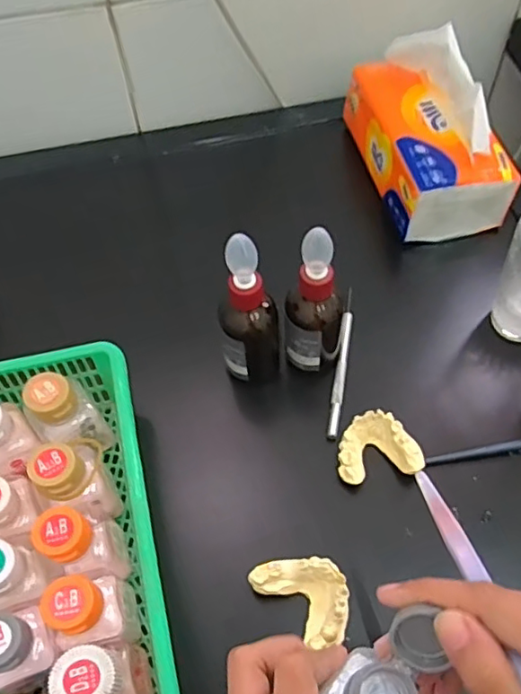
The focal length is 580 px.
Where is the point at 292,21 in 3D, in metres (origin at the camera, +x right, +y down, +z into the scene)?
(0.038, -0.324, 0.673)

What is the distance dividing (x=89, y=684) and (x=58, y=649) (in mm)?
48

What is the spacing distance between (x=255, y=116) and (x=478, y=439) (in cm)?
40.8

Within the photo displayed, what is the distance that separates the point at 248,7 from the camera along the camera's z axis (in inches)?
26.42

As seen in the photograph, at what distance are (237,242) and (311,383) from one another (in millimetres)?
149

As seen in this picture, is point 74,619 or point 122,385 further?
point 122,385

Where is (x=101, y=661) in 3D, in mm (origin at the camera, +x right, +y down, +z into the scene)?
(-84, 167, 284)

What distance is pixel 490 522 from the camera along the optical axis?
1.291ft

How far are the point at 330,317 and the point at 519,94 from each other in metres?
0.428

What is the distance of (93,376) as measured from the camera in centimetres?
43.8

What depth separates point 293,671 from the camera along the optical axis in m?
0.216

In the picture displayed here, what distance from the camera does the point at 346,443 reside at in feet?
1.360

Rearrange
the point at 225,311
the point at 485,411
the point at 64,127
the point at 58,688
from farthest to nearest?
1. the point at 64,127
2. the point at 485,411
3. the point at 225,311
4. the point at 58,688

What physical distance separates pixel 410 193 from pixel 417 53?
0.128 meters

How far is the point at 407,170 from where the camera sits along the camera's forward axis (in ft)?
1.689

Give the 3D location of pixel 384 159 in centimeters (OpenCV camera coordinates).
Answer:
(11.4, -16.2, 55.6)

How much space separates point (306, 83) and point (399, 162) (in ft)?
0.740

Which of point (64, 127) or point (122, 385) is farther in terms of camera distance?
point (64, 127)

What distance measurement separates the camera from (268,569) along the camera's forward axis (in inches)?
14.09

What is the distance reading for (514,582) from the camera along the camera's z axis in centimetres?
36.8

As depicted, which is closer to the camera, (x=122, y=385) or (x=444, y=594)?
(x=444, y=594)

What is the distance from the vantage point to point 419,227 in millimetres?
525

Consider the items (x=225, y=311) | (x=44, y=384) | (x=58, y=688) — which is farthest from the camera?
(x=225, y=311)
